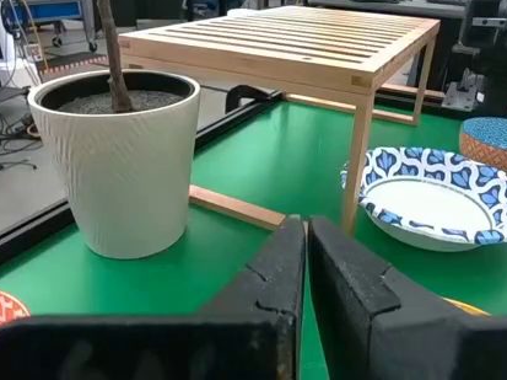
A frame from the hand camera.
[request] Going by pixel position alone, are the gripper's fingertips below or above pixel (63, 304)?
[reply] above
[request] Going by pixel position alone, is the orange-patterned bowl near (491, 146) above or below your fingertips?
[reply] above
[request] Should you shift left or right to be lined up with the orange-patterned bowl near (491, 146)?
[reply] right
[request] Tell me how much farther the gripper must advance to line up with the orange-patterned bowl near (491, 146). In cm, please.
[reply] about 34.1 cm
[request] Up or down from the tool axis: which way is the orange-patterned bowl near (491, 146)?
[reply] down
